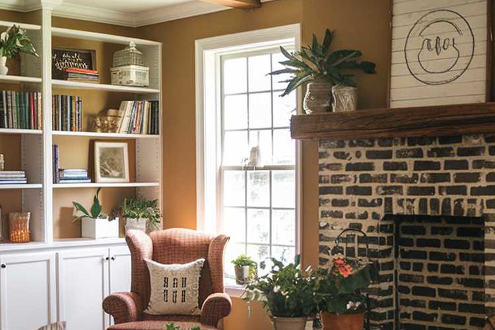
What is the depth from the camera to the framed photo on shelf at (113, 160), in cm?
738.3
